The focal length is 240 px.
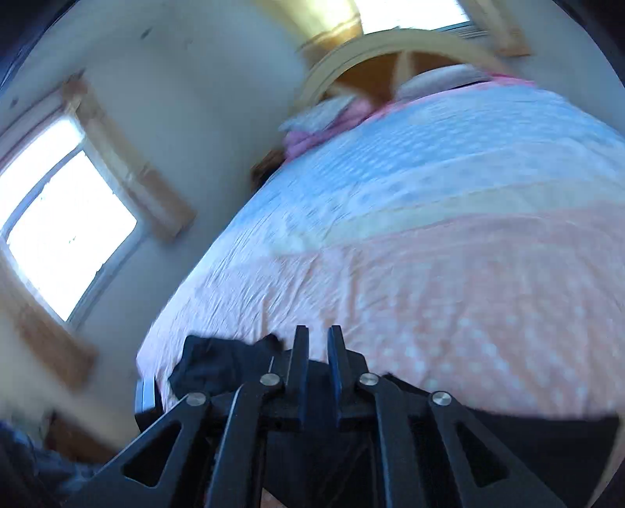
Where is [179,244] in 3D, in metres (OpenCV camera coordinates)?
(-1.011, -0.180, 1.600)

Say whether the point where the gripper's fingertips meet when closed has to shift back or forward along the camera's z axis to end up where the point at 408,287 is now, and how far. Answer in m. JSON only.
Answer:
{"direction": "forward", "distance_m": 0.118}

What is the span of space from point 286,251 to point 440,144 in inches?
17.25

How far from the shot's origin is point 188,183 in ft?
5.42

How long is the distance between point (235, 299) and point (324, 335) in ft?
0.89

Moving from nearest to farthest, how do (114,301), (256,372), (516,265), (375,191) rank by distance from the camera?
(516,265), (256,372), (375,191), (114,301)

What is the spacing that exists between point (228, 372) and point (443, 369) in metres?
0.27

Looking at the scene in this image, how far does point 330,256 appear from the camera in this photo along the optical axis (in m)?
0.38

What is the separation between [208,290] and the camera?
0.60 metres

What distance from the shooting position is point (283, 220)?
0.62 metres

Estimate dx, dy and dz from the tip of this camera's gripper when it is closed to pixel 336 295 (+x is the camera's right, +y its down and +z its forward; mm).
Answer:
(27, -2, 175)

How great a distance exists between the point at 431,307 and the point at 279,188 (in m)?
0.88

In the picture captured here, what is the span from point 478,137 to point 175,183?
1.91 m

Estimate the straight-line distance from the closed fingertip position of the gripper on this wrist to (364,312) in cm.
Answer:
14.0

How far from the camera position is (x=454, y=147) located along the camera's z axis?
1.359ft

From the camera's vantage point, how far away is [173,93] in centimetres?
148.6

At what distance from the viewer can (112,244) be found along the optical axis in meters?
1.29

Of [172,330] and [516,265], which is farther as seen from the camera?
[172,330]

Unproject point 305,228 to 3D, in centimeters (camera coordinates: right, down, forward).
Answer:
(-2.0, -8.6, 51.6)

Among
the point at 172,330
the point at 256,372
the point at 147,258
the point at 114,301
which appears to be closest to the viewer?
the point at 256,372

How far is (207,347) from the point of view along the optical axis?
14.70 inches

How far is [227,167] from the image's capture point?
1937 mm

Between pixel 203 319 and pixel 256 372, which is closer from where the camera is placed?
pixel 256 372

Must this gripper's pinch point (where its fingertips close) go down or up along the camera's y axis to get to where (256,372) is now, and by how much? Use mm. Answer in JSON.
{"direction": "down", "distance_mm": 94}

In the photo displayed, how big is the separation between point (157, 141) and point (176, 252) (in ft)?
3.12

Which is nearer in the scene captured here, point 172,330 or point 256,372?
point 256,372

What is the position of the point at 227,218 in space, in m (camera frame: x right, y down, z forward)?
(-0.732, -0.420, 1.896)
